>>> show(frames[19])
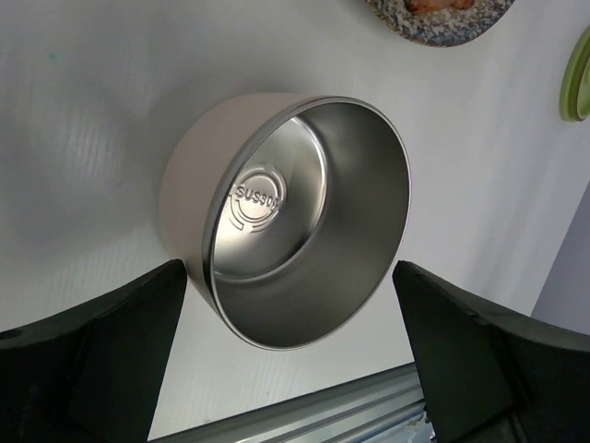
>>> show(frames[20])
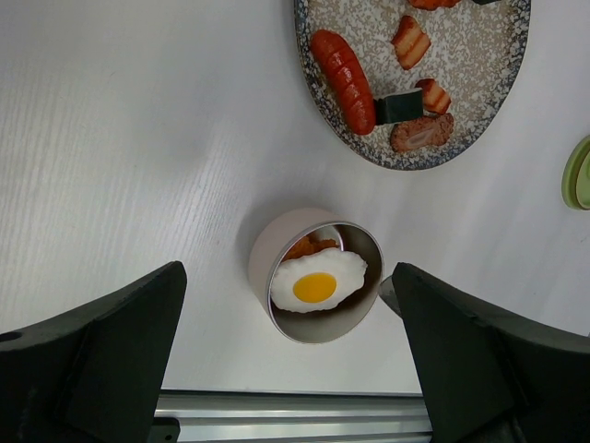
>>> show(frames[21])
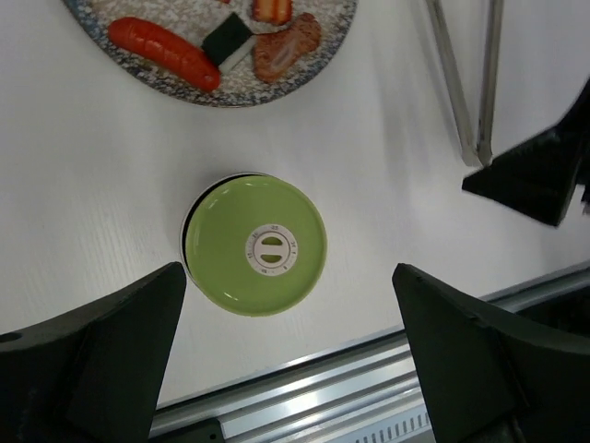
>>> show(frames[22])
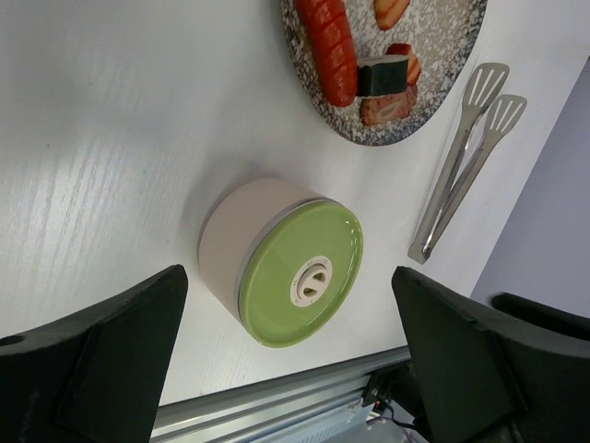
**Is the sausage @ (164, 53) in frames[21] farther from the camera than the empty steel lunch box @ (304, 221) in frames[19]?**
Yes

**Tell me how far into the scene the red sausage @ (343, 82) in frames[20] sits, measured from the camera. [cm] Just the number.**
29.7

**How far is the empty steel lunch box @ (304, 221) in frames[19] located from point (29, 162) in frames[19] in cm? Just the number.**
13.6

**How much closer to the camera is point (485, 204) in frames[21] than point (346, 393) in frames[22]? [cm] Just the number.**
12.0

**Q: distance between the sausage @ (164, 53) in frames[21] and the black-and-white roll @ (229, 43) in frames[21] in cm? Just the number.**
5.4

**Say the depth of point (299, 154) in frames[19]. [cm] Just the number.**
20.0

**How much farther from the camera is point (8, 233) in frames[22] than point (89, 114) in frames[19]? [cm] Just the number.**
4.7

